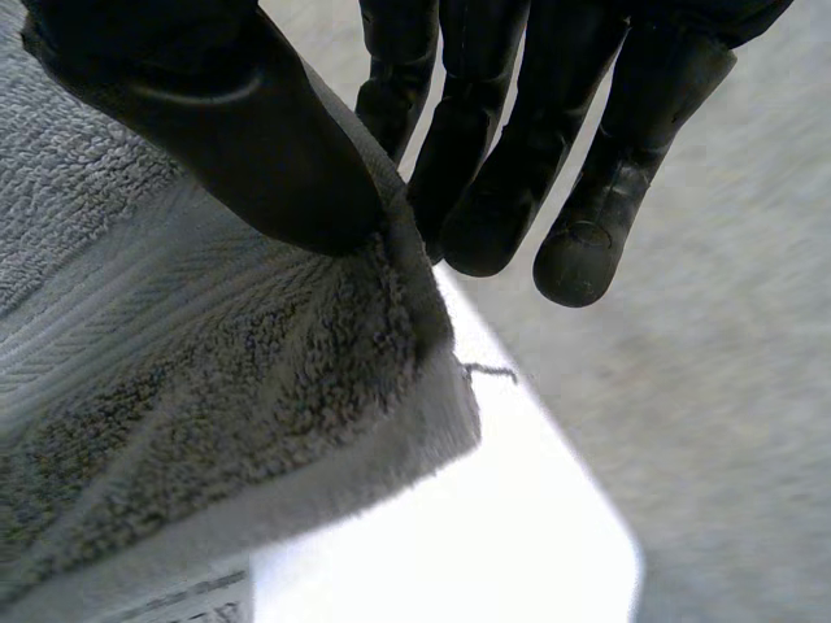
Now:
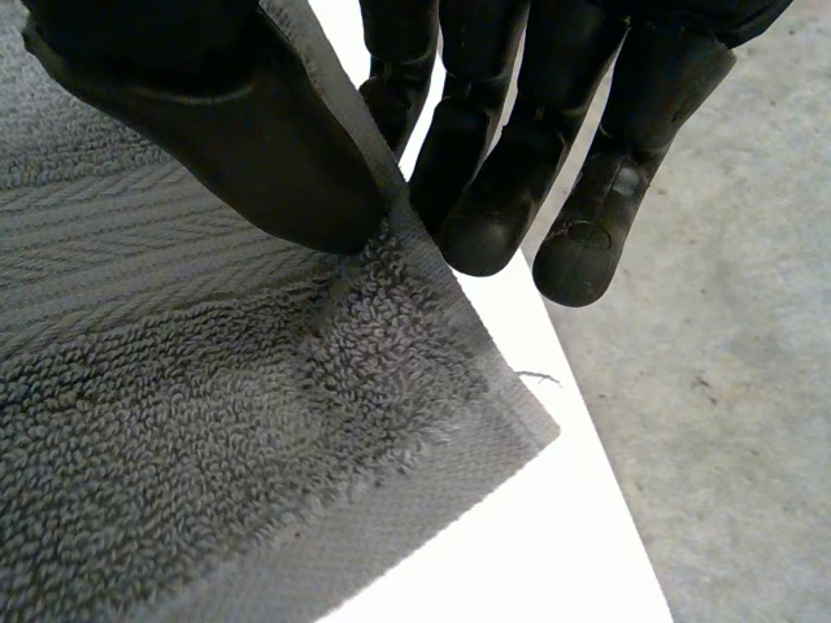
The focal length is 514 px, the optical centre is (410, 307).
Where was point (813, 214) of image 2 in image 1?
[641, 253]
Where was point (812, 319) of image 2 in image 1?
[660, 320]
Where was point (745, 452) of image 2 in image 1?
[647, 414]
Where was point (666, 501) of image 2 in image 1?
[608, 458]
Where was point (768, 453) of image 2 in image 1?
[660, 412]
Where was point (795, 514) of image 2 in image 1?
[686, 449]
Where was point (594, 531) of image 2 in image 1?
[545, 487]
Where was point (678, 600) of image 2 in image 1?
[634, 525]
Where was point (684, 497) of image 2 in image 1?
[619, 453]
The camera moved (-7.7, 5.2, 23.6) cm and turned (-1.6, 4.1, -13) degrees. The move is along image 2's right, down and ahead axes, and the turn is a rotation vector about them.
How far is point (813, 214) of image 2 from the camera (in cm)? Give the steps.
Match in image 1: (641, 253)
Lens distortion: small
With the camera's turn undone = (641, 253) rotated by (1.6, -4.1, 13) degrees = (606, 288)
Parallax in x = 606 − 813 = -207 px
Pixels from centre = 606 − 410 = 196 px
Depth = (focal length × move right − pixels from centre × move ahead) ÷ parallax = (514 × (-7.7) − 196 × 23.6) ÷ (-207) = (-3957.8 − 4625.6) ÷ (-207) = -8583.4 ÷ (-207) = 41.5 cm
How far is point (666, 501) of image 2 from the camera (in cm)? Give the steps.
Match in image 1: (608, 458)
Lens distortion: small
With the camera's turn undone = (608, 458) rotated by (1.6, -4.1, 13) degrees = (530, 475)
Parallax in x = 530 − 666 = -136 px
Pixels from centre = 530 − 410 = 120 px
Depth = (focal length × move right − pixels from centre × move ahead) ÷ parallax = (514 × (-7.7) − 120 × 23.6) ÷ (-136) = (-3957.8 − 2832) ÷ (-136) = -6789.8 ÷ (-136) = 49.9 cm
